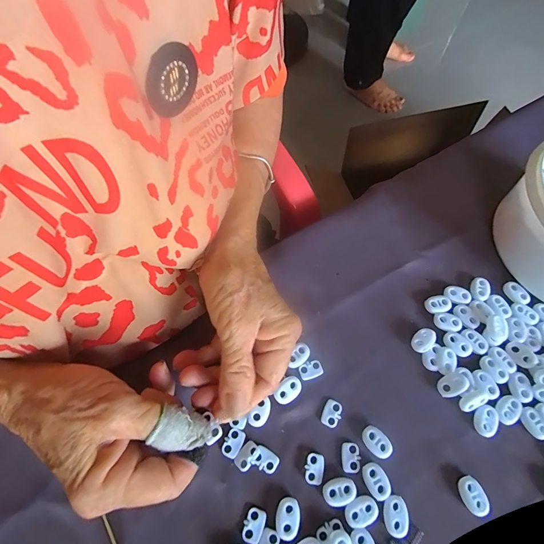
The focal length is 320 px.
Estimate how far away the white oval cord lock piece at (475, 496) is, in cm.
21.7
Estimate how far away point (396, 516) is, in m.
0.208
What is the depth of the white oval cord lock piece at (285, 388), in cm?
24.6
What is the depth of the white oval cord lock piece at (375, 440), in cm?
23.1
